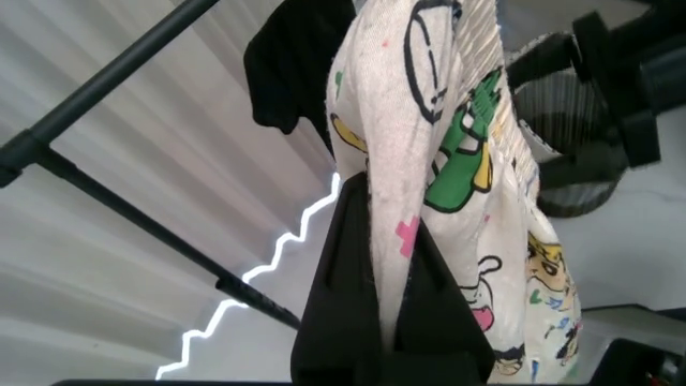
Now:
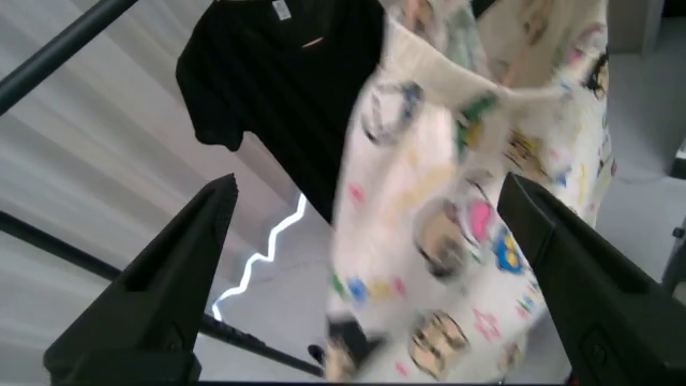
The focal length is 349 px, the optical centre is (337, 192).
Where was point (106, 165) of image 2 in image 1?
[161, 138]
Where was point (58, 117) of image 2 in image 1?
[123, 90]
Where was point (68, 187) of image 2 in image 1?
[126, 157]
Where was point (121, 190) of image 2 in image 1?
[172, 163]
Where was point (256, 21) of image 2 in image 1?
[332, 14]
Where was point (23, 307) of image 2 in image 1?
[82, 265]
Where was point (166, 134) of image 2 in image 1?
[217, 112]
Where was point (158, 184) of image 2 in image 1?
[205, 160]
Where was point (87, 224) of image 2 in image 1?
[140, 193]
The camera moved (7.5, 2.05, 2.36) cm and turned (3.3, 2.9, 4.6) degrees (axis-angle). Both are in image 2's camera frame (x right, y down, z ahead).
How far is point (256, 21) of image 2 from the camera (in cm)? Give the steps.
Same point in image 1: (332, 14)
Lens distortion: small
Without the rotation = (332, 14) rotated by (-3.3, -2.9, -4.6) degrees = (302, 40)
Disparity in x = 302 − 256 = 46 px
Pixels from centre = 302 − 337 = -35 px
Depth = (focal length × move right − pixels from centre × move ahead) / disparity = (349 × 7.5 − (-35) × 2.36) / 46 = (2617.5 − (-82.6)) / 46 = 2700.1 / 46 = 58.7 cm
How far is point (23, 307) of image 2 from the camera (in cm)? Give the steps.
Same point in image 1: (82, 265)
Lens distortion: small
Without the rotation = (82, 265) rotated by (-3.3, -2.9, -4.6) degrees = (57, 312)
Disparity in x = 57 − 23 = 34 px
Pixels from centre = 57 − 337 = -280 px
Depth = (focal length × move right − pixels from centre × move ahead) / disparity = (349 × 7.5 − (-280) × 2.36) / 34 = (2617.5 − (-660.8)) / 34 = 3278.3 / 34 = 96.4 cm
